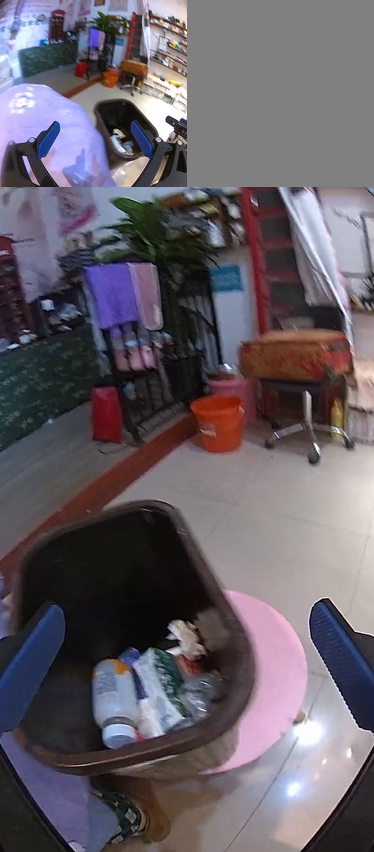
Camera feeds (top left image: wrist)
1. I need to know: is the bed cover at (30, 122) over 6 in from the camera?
yes
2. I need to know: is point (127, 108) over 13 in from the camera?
yes
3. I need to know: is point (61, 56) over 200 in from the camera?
no
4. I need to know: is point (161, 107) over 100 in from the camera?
no
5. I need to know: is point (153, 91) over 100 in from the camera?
no
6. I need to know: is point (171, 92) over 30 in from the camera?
yes
